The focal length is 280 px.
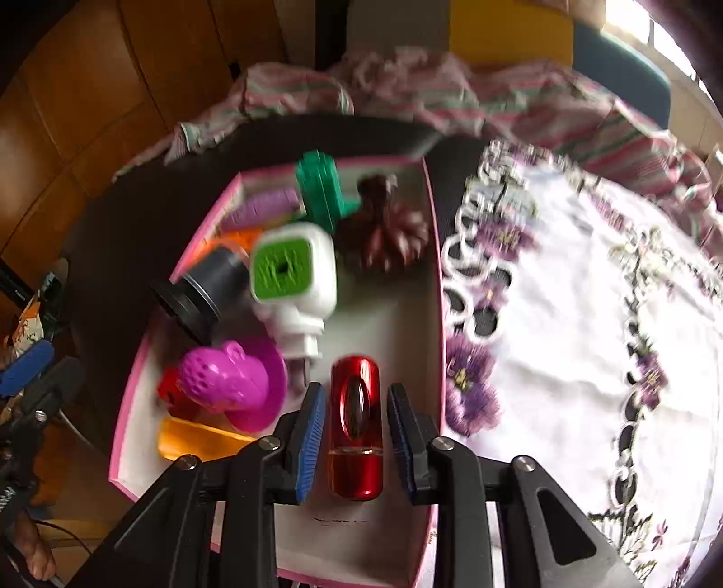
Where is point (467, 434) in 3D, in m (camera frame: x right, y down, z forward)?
(0.061, 0.064, 0.132)

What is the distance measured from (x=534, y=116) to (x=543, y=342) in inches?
21.02

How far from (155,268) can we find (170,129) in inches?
36.03

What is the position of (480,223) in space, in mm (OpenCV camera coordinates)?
(107, -79, 212)

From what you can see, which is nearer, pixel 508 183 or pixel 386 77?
pixel 508 183

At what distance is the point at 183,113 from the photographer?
27.45 inches

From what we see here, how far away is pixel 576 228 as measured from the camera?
0.206 m

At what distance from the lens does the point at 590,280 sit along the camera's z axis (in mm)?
176

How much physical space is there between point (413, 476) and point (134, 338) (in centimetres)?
26.2

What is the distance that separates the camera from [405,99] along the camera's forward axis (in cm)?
43.8

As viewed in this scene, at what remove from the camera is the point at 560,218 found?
8.39 inches

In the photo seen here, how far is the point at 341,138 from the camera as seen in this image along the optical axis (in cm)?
33.5

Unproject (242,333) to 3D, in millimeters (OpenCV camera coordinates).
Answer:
(-78, 12, 180)

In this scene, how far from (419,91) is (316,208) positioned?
1.578ft

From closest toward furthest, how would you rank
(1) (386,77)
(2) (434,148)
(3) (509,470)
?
(3) (509,470) → (2) (434,148) → (1) (386,77)

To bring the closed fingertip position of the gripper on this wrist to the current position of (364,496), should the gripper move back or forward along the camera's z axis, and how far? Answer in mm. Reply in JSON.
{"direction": "back", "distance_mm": 28}

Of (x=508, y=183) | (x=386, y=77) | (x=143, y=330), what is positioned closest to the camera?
(x=143, y=330)

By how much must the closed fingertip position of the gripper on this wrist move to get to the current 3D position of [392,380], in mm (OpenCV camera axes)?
(20, -1, 22)

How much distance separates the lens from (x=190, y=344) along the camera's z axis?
18.2 centimetres

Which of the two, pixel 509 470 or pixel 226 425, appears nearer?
pixel 509 470

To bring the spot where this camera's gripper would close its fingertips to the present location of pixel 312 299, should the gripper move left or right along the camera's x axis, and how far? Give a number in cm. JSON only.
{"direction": "left", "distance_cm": 2.3}

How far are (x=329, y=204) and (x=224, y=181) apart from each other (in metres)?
0.226

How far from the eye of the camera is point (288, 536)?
0.365 ft

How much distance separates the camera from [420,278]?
0.181 meters

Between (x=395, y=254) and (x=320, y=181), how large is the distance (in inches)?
3.05

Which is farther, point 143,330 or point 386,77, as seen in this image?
point 386,77

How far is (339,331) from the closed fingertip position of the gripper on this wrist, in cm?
5.2
